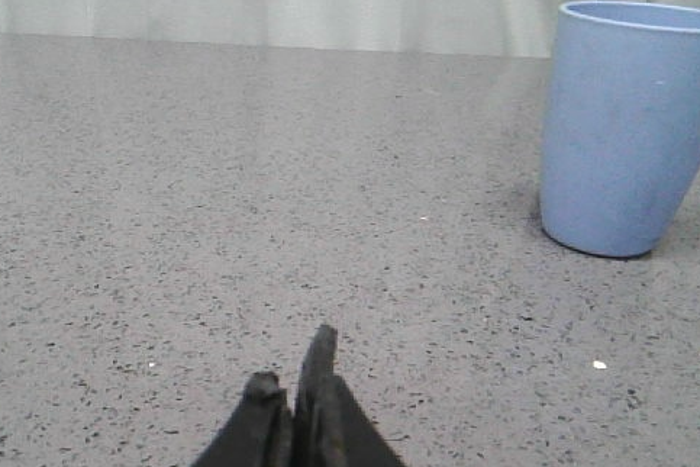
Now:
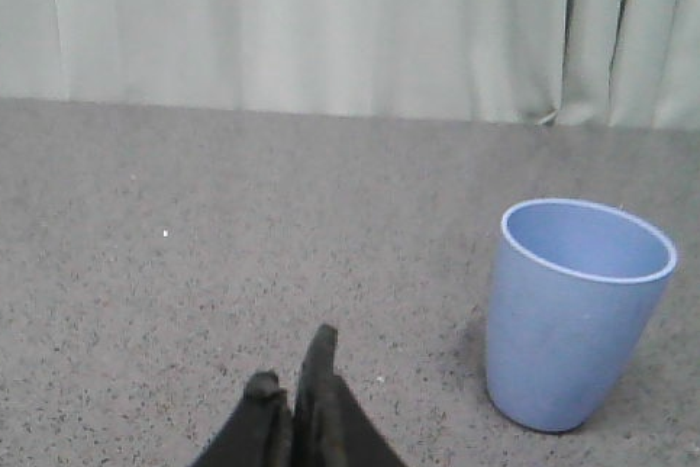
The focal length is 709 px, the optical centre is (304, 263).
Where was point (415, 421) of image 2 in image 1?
[464, 248]
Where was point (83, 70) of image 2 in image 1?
[106, 7]
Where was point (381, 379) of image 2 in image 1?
[424, 219]
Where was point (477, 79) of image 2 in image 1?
[509, 11]
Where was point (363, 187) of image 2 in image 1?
[394, 96]
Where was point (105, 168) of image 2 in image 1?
[127, 81]
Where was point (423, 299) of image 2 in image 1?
[465, 167]
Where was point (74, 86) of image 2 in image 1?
[97, 25]
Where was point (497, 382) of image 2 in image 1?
[555, 203]
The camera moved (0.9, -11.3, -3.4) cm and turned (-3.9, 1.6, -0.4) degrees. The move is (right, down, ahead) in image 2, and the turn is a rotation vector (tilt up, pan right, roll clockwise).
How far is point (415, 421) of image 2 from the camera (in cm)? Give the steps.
In image 1: (464, 248)
Lens distortion: small
With the camera's turn undone = (464, 248) rotated by (3.9, -1.6, 0.4) degrees = (444, 201)
Shift in y = 201 - 421 = -220 px
Pixels from centre = 201 - 263 = -62 px
Depth = (focal length · move down - pixels from centre · move ahead) / shift = (709 · (-11.3) - (-62) · (-3.4)) / (-220) = (-8011.7 - 210.8) / (-220) = -8222.5 / (-220) = 37.4 cm
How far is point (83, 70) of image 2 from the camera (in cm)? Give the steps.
In image 1: (106, 7)
Lens distortion: small
With the camera's turn undone = (106, 7) rotated by (3.9, -1.6, 0.4) degrees = (81, -53)
Shift in y = -53 - 70 = -123 px
Pixels from centre = -53 - 263 = -316 px
Depth = (focal length · move down - pixels from centre · move ahead) / shift = (709 · (-11.3) - (-316) · (-3.4)) / (-123) = (-8011.7 - 1074.4) / (-123) = -9086.1 / (-123) = 73.9 cm
